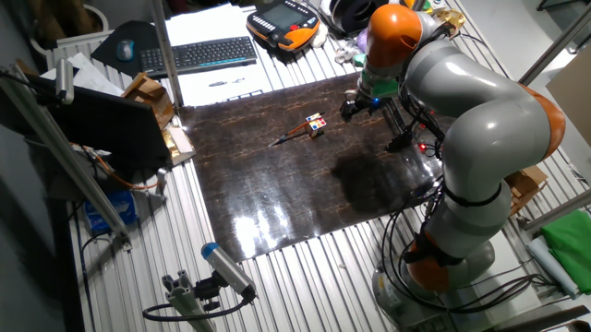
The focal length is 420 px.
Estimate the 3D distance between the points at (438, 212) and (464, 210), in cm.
9.4
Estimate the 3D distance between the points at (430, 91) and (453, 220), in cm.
27.1
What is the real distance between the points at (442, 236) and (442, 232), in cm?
0.8
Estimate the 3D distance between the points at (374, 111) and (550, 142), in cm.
64.9
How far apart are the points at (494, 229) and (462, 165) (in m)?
0.209
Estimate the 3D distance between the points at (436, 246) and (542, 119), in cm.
35.0
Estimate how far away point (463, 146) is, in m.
0.715
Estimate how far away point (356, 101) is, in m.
1.237
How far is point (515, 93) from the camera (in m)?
0.757
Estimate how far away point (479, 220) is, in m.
0.829
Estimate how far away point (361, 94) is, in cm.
119.9
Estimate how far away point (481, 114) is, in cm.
72.1
